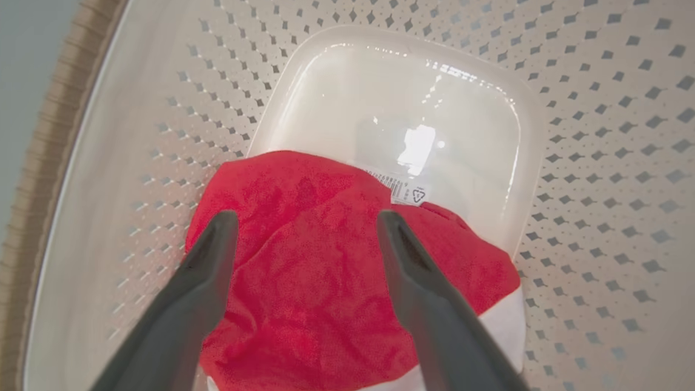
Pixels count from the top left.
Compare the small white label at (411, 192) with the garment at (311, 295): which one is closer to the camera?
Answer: The garment.
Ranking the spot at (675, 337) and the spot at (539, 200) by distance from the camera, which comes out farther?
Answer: The spot at (539, 200).
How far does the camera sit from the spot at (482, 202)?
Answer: 25.0cm.
